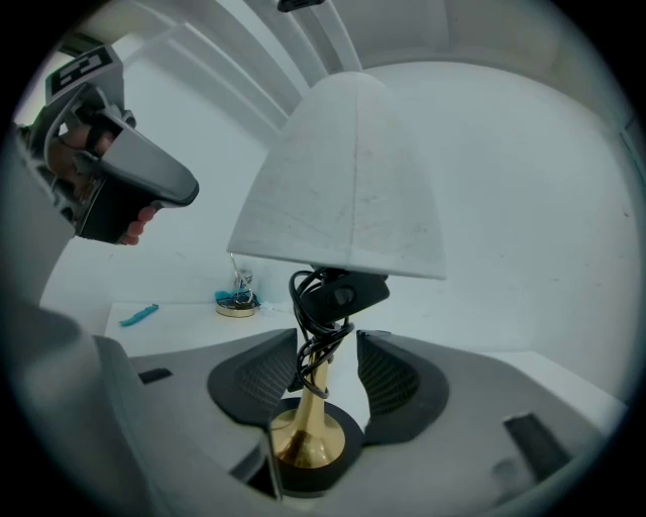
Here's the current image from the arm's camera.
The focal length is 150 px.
point (188, 269) distance from lens - 0.461 meters
point (278, 120) distance to camera - 0.712 meters
camera range to point (216, 152) - 0.480 meters
point (448, 262) z-depth - 0.398 meters
point (227, 228) or point (392, 328) farther away - point (227, 228)
sensor-to-point (253, 301) distance - 0.563 meters
d(point (253, 301), point (448, 262)) - 0.706 meters
